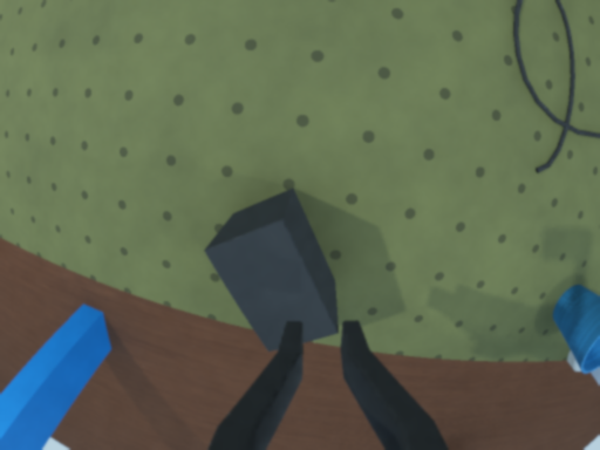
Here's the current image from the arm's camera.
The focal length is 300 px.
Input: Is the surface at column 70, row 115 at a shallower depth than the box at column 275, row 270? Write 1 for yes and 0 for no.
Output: 0
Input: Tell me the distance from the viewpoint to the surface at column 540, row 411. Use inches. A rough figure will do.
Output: Around 55 in.
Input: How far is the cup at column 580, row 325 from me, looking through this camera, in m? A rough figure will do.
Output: It's roughly 0.20 m from the lens.
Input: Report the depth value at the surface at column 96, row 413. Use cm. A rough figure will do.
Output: The camera is 169 cm from the surface at column 96, row 413.
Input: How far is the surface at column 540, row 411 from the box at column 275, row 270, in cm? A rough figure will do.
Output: Close to 258 cm.
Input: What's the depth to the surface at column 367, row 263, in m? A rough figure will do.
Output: Depth: 0.24 m.
